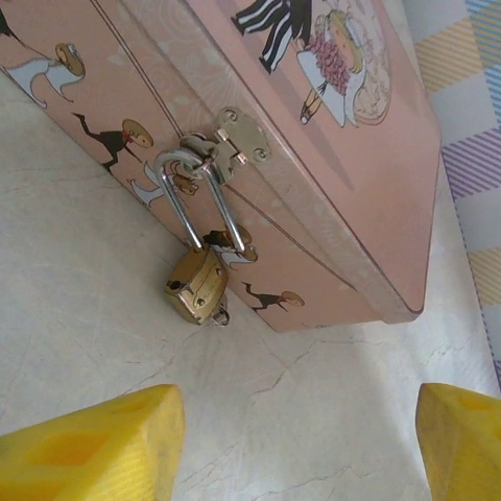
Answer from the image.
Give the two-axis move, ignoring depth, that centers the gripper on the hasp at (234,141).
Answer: left by 0.9 inches, up by 1.8 inches
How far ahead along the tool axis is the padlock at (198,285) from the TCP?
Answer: 3.6 inches
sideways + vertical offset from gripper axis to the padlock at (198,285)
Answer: left by 1.7 inches, down by 0.9 inches
